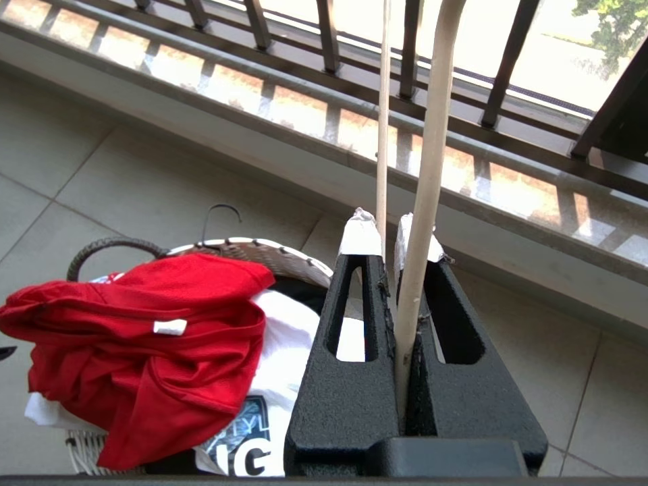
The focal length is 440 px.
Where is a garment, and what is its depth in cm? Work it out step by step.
Pixel: (151, 385)
Edge pixels: (29, 387), (261, 339)
Apparent span = √((261 − 29)² + (387 − 339)²) = 237 px
Actual span ≈ 24.6 cm
Distance = focal length × actual span ÷ apparent span = 440 × 24.6 ÷ 237 = 45.7 cm
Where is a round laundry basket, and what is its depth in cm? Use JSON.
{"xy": [289, 264], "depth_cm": 54.8}
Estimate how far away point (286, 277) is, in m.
0.572
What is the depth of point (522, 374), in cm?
78.3
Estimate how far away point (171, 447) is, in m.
0.444
